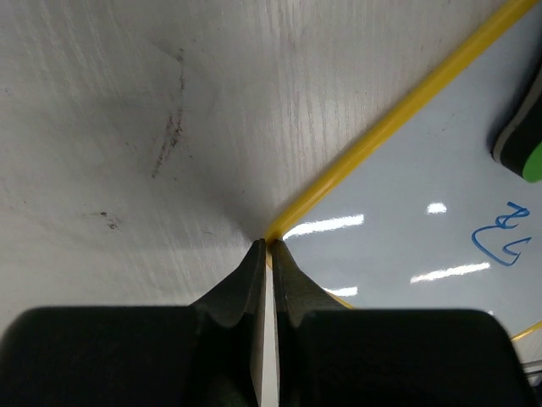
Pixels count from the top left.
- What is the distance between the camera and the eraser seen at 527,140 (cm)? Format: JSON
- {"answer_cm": 12.2}
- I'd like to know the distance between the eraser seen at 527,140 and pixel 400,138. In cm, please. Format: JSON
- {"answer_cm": 4.5}
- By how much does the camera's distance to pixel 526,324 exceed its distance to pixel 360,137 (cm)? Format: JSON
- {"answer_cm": 10.2}
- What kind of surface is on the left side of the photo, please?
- A pale, scuffed, wood-grained surface.
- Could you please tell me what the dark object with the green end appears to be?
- It appears to be a whiteboard eraser.
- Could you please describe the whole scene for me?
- A gripper with dark fingers is over a pale, scuffed surface, with its tips near the corner of a yellow-edged whiteboard. The whiteboard has some blue handwriting and bright light reflections on it. A black object with a green end sits at the right edge of the view.
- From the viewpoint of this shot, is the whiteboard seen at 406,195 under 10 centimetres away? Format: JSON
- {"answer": false}
